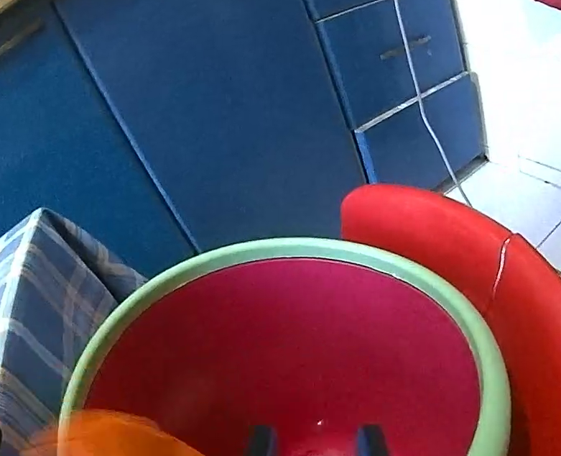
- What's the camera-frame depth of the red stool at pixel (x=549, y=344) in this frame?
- 7.2 in
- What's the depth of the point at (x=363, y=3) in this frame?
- 30.7 in
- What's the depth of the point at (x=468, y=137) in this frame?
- 41.4 in
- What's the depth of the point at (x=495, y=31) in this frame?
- 33.8 in
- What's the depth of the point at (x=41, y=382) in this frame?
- 9.3 in
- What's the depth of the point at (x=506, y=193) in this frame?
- 38.9 in
